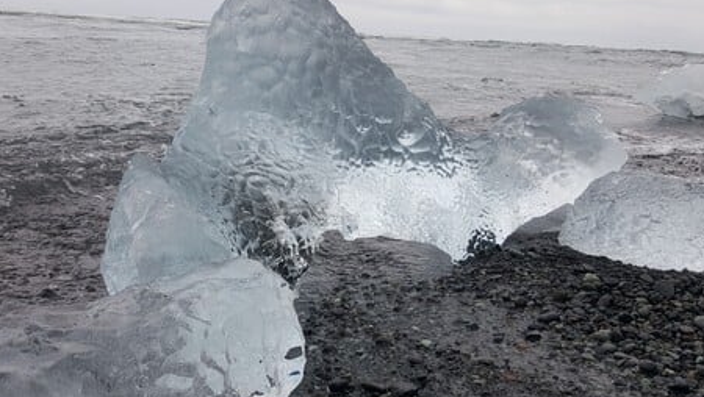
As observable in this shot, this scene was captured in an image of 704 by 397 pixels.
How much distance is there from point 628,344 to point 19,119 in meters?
5.66

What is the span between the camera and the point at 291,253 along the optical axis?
3178mm

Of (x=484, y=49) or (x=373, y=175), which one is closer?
(x=373, y=175)

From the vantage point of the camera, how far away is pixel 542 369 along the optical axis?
2.50m

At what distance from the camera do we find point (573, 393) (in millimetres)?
2347

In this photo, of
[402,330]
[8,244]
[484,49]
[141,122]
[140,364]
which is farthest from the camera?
[484,49]

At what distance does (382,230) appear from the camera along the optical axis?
3568mm

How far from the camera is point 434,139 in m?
3.77

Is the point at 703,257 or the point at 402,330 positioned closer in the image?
the point at 402,330

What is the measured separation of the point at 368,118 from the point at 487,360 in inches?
58.0

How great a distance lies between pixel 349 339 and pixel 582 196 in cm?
167

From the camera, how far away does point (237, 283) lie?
2.24 metres

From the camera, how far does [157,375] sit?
1.92 metres

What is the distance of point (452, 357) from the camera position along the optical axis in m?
2.55

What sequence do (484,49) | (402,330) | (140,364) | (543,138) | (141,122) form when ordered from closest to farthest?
(140,364)
(402,330)
(543,138)
(141,122)
(484,49)

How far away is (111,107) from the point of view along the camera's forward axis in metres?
7.63

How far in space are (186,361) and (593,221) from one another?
235 cm

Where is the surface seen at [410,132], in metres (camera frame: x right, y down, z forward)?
(0.30, -0.34, 3.70)

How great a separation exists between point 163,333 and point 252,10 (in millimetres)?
1928

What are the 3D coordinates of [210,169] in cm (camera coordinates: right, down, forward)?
(-62, -13, 315)

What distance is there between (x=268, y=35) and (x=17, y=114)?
429cm

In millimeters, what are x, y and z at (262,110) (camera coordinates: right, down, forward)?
(-415, -407, 3351)

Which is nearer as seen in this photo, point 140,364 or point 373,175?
point 140,364
